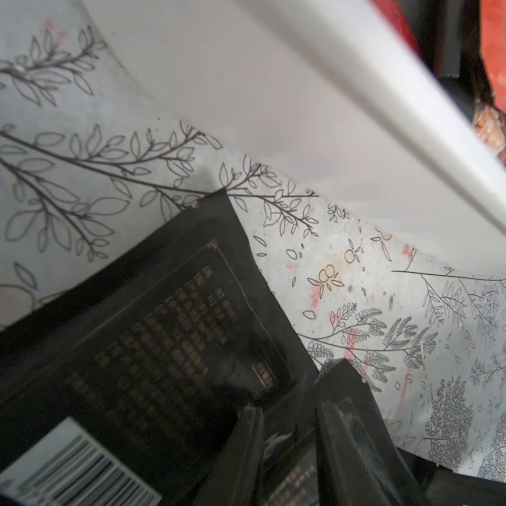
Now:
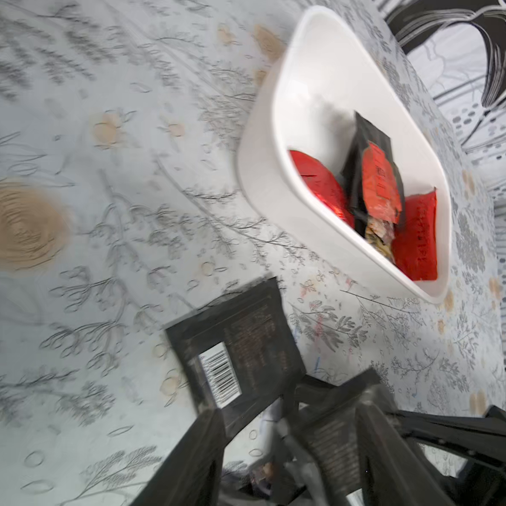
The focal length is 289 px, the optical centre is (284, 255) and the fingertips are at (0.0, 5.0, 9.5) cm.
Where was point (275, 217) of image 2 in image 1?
[231, 133]
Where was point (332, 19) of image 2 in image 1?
out of view
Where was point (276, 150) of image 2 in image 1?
out of view
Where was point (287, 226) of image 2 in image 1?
[271, 154]
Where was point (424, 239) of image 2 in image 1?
out of view
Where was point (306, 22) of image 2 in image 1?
out of view
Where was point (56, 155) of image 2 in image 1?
out of view
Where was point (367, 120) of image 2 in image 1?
out of view
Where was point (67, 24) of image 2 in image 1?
out of view
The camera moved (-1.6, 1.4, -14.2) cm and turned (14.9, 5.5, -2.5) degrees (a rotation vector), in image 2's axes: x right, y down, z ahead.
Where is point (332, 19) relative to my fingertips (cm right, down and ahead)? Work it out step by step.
Match in image 1: out of view, so can't triangulate
Estimated depth ~ 22.3 cm
Right of the camera ~ 3.7 cm
Down from the camera ~ -17.1 cm
From the fingertips = (right, down, depth) - fingertips = (3.7, -17.1, 22.3) - (0.0, 5.0, 9.5) = (3.7, -22.1, 12.8) cm
Would the fingertips close on that exact spot? no
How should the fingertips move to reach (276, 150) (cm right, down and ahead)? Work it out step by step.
Match in image 1: out of view, so can't triangulate
Estimated depth ~ 16.4 cm
Right of the camera ~ -0.5 cm
Down from the camera ~ -5.6 cm
From the fingertips = (right, down, depth) - fingertips = (-0.5, -5.6, 16.4) - (0.0, 5.0, 9.5) = (-0.5, -10.6, 6.9) cm
Would the fingertips close on that exact spot? no
